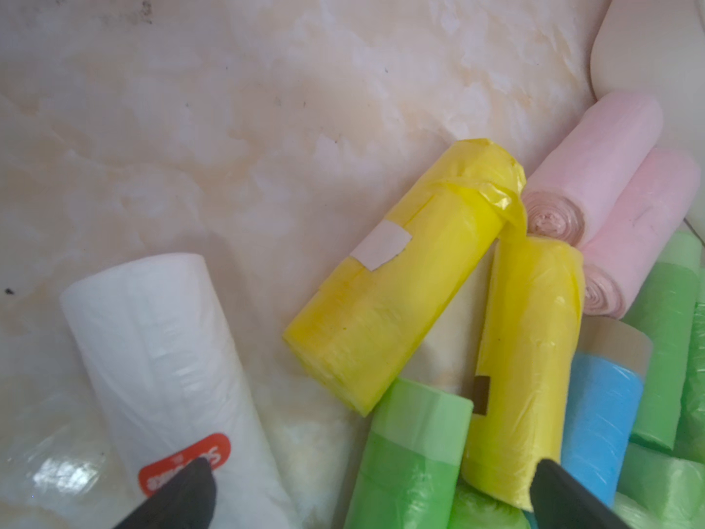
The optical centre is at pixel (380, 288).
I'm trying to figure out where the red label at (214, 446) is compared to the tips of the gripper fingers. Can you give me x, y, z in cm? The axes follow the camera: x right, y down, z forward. (-5.0, -0.4, 0.9)
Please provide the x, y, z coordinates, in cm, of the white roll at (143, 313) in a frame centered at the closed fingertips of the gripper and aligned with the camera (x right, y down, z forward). (-7.0, -4.4, 0.5)
